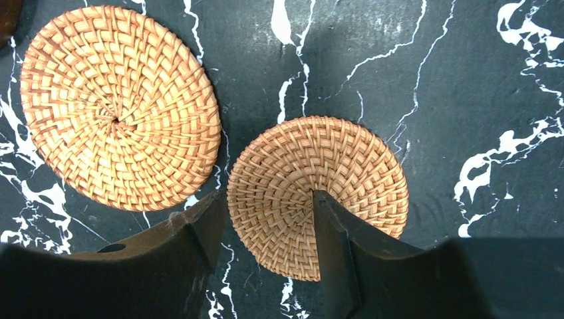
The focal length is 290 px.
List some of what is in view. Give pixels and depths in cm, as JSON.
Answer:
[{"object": "smaller-looking woven coaster", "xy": [358, 173], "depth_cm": 14.5}]

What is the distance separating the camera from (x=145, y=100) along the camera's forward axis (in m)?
0.145

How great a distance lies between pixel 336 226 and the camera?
9.3 cm

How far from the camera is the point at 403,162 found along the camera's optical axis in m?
0.149

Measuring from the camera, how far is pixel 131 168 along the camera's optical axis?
0.519ft

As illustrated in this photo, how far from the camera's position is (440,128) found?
0.142m

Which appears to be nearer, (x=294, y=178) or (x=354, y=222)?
(x=354, y=222)

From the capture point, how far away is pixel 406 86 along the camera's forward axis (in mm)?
137

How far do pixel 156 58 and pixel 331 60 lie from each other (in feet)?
0.272

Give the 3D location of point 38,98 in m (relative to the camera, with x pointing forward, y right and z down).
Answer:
(0.149, -0.128, -0.033)

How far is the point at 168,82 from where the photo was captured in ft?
0.459

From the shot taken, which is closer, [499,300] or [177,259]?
[499,300]

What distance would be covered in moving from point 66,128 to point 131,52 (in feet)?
0.188

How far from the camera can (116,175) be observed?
160mm

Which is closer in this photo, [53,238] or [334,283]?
[334,283]

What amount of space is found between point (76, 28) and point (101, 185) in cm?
8.2

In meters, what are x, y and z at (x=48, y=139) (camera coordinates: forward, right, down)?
(0.157, -0.129, -0.012)

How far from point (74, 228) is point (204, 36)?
14.8 cm
